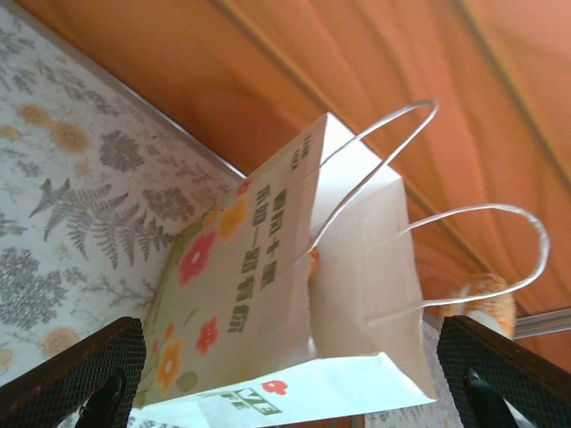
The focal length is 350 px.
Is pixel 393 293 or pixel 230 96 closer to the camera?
pixel 393 293

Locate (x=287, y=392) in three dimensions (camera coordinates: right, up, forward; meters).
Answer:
(0.001, -0.135, 0.259)

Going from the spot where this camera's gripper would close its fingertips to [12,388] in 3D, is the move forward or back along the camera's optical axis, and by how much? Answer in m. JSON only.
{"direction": "back", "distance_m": 0.037}

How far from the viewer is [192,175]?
51.4 centimetres

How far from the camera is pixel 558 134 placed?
49.8 cm

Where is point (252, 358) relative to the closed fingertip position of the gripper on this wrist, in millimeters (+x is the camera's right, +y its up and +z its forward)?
(-22, -52, 108)

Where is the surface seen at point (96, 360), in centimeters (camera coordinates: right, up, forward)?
(-4.0, -3.1, 7.3)

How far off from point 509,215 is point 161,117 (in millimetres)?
626

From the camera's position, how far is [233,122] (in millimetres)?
552

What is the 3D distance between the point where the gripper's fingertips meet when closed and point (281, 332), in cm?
10.3

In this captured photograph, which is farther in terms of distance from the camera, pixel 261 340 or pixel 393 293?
pixel 393 293

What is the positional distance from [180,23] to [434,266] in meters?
0.674

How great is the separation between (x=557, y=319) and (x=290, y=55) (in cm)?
85.7

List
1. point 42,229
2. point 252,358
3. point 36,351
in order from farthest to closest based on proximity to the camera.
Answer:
point 42,229, point 36,351, point 252,358

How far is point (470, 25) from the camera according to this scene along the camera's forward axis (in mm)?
411

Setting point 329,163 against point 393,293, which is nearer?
point 393,293

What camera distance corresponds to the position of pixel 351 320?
0.292 metres

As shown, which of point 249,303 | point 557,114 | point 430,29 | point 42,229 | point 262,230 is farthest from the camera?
point 557,114

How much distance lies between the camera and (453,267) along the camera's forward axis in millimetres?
765

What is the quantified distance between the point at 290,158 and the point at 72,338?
0.264m

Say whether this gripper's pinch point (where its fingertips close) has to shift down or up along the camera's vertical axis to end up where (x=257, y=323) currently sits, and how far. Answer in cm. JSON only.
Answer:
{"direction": "down", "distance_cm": 3.5}

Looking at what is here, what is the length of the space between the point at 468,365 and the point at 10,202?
1.321 ft

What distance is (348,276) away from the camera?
0.321m

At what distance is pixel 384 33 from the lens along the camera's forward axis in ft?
1.413

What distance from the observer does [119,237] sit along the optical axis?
396mm

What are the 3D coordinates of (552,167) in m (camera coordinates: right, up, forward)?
(0.418, 0.072, 0.540)

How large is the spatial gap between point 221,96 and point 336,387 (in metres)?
0.431
